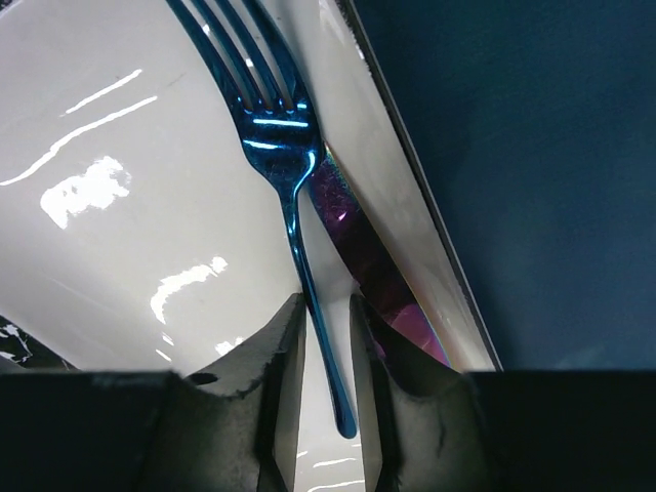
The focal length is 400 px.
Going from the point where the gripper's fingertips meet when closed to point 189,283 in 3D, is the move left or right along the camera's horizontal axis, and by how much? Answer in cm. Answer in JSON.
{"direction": "left", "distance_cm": 5.0}

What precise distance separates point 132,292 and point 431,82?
0.402 ft

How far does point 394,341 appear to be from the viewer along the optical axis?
3.77 inches

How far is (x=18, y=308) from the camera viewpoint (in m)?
0.14

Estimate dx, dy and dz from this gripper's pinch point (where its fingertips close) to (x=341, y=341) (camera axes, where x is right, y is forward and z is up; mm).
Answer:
(6, 11, -17)

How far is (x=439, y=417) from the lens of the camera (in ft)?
0.12

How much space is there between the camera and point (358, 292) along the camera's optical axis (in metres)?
0.14

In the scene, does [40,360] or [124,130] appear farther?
[40,360]

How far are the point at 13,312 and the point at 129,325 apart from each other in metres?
0.04

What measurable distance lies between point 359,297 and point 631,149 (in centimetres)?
9.0

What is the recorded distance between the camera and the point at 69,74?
10.4 centimetres

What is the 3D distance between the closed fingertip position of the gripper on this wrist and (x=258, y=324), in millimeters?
30

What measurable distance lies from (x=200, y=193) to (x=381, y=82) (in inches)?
2.45

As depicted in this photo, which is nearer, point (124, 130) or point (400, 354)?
point (400, 354)

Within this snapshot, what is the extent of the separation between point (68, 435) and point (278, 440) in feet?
0.13

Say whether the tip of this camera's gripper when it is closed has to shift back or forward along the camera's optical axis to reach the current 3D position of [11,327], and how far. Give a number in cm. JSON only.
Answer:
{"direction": "forward", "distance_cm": 5.6}

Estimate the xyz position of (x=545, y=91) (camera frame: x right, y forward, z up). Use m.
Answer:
(0.056, 0.104, 0.041)

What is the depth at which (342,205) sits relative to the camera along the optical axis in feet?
0.41

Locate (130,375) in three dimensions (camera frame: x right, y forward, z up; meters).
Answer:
(-0.017, 0.034, -0.011)

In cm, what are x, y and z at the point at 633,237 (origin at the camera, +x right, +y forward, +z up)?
(9.9, 13.0, 0.4)

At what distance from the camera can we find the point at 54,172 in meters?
0.12

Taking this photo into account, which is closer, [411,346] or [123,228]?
[411,346]

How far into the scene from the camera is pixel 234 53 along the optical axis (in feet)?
0.32

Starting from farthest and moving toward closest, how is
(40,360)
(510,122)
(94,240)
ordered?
(40,360), (94,240), (510,122)

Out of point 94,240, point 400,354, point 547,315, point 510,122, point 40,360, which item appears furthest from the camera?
point 40,360

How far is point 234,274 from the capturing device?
14.3 cm

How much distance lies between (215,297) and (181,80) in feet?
0.25
